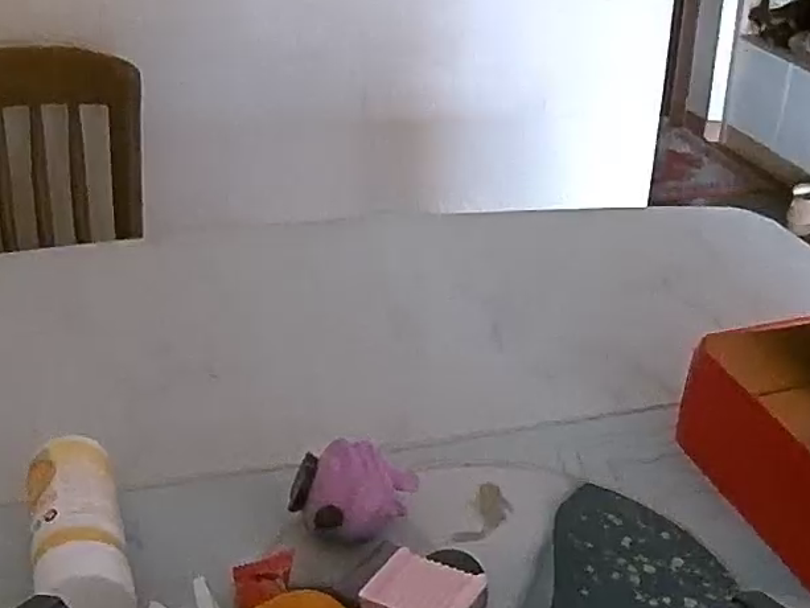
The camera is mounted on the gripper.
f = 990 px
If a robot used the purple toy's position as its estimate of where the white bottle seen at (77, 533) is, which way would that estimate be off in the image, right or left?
right
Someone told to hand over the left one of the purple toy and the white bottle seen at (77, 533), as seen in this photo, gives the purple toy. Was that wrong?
yes
